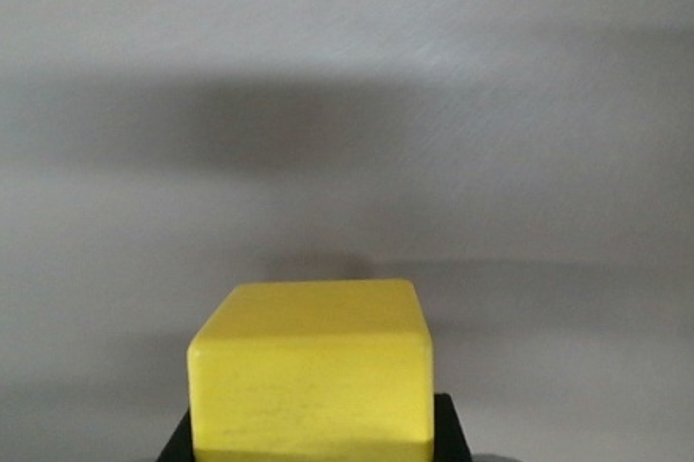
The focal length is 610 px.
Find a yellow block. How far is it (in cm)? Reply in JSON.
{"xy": [312, 371], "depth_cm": 12.9}
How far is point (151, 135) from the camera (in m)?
0.197
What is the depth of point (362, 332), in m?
0.132
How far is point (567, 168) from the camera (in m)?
0.201
